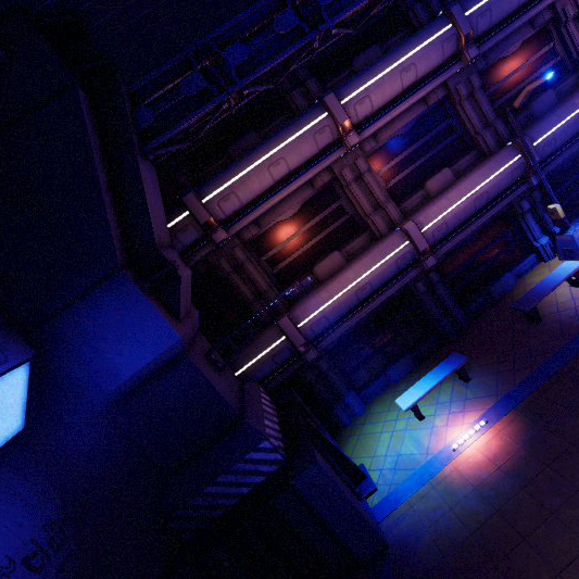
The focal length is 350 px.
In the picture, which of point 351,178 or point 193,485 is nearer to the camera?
point 193,485

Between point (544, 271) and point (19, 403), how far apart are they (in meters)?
15.7

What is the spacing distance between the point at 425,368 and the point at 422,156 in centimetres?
758

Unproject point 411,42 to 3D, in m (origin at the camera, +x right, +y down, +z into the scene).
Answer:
(3.78, -7.61, 10.45)

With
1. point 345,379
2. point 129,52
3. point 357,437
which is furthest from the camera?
point 345,379

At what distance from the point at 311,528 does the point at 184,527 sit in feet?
8.95

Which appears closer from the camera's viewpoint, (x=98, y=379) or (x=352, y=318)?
(x=98, y=379)

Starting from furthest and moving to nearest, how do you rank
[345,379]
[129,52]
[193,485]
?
[345,379]
[129,52]
[193,485]

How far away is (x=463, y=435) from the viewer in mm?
8860

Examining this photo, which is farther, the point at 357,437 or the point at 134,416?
the point at 357,437

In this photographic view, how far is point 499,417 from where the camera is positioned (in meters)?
8.58

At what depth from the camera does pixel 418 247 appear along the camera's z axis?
11075 mm

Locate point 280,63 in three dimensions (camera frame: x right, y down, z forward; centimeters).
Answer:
(-19, -531, 814)

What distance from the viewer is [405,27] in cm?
1143

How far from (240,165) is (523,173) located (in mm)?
9615

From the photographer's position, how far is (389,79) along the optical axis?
34.1 feet

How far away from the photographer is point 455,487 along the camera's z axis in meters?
7.87

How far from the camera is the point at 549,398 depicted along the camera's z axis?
8.14 m

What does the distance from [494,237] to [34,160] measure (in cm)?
1402

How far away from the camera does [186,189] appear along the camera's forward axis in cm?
1011

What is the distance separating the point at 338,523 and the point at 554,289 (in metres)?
9.11

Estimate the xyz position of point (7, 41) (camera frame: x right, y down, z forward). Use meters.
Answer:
(-4.80, -4.23, 6.18)

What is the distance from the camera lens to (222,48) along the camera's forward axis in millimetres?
7733
